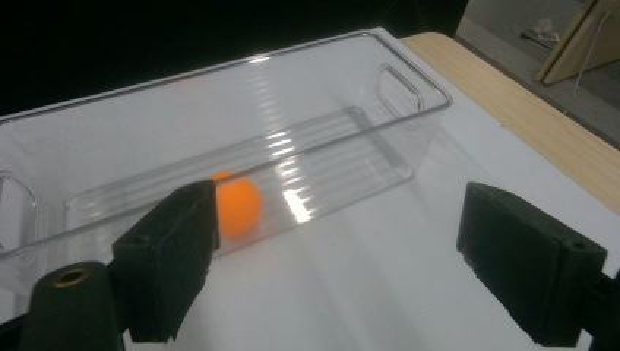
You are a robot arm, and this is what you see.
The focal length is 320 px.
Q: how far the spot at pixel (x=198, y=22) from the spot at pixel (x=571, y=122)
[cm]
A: 106.4
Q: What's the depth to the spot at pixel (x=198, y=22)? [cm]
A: 104.7
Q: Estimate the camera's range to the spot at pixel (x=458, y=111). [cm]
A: 29.8
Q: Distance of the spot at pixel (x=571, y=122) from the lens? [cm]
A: 32.3
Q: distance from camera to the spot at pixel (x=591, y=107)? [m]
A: 1.353
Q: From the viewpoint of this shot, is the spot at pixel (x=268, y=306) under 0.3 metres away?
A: Yes
